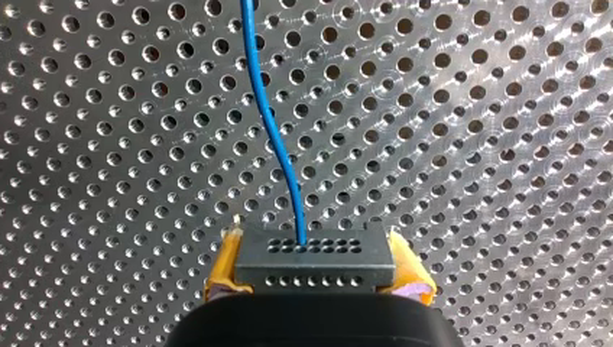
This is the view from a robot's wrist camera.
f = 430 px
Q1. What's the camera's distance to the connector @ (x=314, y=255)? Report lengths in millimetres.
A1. Roughly 108 millimetres from the viewpoint.

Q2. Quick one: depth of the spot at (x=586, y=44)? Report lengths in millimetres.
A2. 236 millimetres from the camera.

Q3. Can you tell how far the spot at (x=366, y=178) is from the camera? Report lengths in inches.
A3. 10.8 inches, roughly.

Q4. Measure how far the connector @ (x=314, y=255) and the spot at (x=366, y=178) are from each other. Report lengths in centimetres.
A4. Estimated: 17.0 centimetres.

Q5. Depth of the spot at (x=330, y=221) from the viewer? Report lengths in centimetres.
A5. Approximately 28.9 centimetres.

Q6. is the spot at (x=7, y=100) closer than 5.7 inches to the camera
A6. Nope

